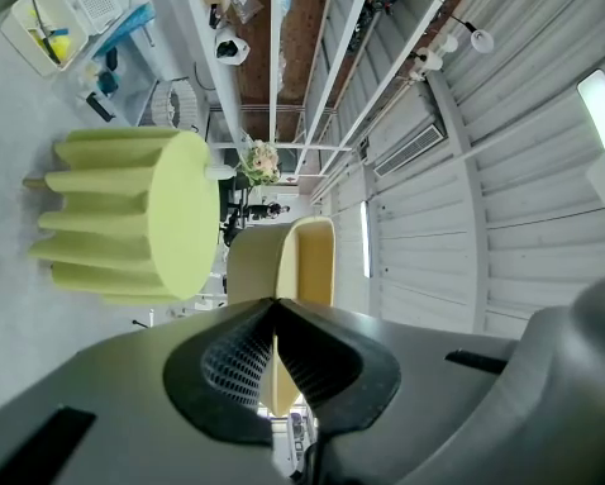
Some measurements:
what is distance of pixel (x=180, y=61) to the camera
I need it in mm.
1039 millimetres
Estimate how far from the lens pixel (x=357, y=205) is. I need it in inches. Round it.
170 inches
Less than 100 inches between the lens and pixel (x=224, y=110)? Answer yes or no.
yes
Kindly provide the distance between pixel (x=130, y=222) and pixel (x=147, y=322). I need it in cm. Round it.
161 centimetres
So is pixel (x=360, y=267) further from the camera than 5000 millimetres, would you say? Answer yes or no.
no
